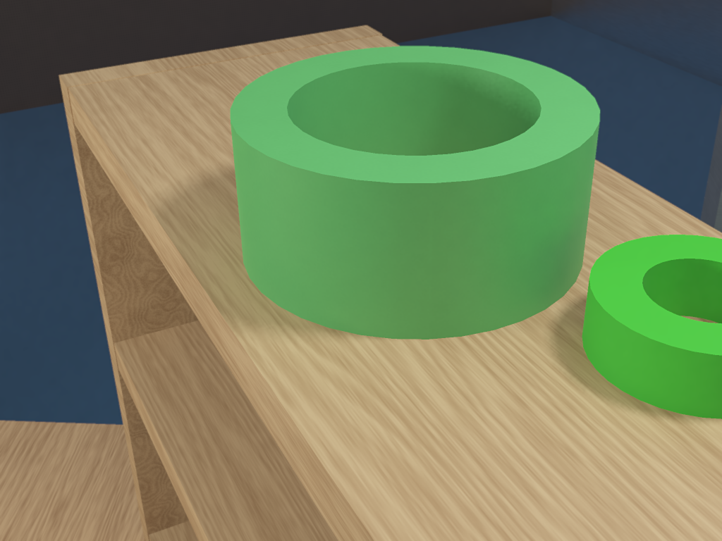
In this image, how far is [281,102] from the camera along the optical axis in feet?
0.962

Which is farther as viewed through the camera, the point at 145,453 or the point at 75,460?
the point at 75,460

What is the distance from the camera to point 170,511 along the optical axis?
593mm

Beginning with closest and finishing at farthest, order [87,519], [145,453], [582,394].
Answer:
[582,394] < [145,453] < [87,519]

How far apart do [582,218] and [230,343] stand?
0.108m

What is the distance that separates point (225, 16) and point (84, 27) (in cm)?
48.7

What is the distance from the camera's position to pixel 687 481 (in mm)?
219

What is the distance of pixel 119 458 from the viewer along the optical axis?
0.680m

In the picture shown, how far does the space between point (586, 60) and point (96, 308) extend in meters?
2.158

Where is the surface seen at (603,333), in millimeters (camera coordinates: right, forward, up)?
(62, 248, -16)

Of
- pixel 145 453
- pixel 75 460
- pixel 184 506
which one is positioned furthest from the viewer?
pixel 75 460

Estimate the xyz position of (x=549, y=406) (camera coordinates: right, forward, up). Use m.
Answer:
(0.047, 0.242, -0.034)

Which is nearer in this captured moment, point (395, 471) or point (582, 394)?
point (395, 471)

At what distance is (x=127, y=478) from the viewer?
0.663 m

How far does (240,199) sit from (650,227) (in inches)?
5.38

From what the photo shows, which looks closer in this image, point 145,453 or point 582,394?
point 582,394

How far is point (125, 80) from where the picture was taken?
17.82 inches

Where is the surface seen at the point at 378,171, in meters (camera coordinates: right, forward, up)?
(0.005, 0.250, 0.026)

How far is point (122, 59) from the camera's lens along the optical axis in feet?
10.782

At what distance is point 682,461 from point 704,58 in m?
3.390

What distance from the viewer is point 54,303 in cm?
218.4

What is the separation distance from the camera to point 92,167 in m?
0.469

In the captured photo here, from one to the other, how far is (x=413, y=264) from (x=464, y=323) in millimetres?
25
